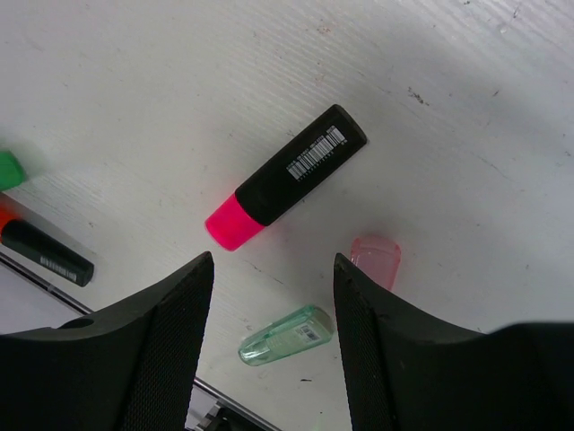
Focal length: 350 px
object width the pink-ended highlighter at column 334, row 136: 25 mm
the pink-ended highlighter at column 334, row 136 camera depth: 163 mm
